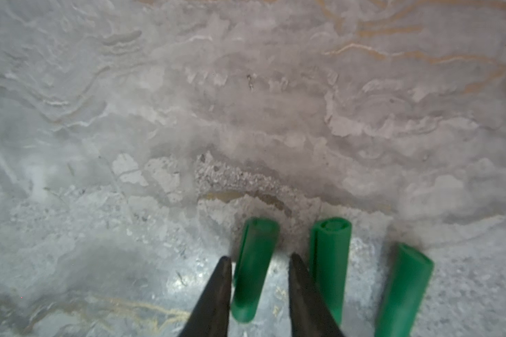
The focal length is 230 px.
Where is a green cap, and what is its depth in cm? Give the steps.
Pixel: (259, 232)
Opposite edges: (241, 321), (264, 218)
Size in pixels = √((264 - 241)² + (321 - 218)²) = 106 px
True size ≈ 4.1 cm
Depth = focal length · true size / size in pixels = 230 · 4.1 / 106 = 8.9 cm
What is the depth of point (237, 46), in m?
0.088
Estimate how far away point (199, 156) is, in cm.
9.7
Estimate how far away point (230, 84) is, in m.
0.091
